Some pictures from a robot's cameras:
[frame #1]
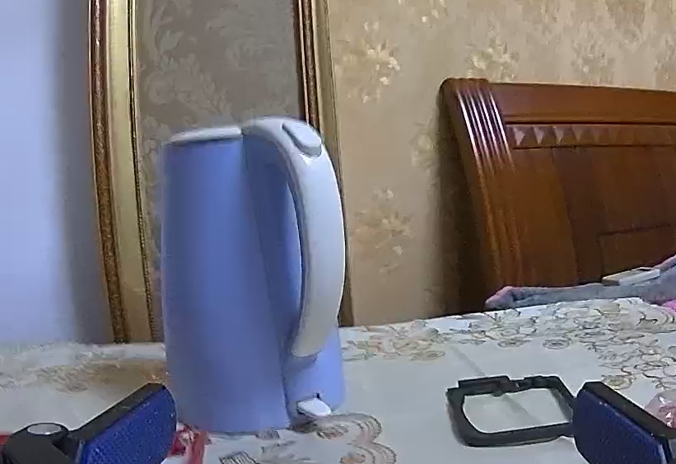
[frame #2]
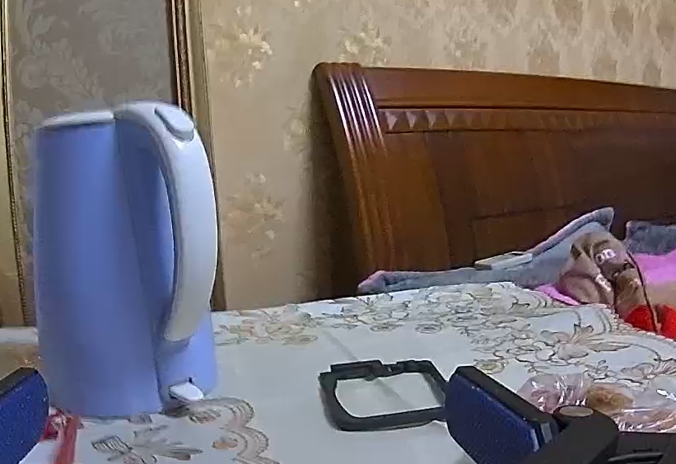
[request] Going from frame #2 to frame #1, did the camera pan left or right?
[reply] Left
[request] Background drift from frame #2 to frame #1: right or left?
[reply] Right
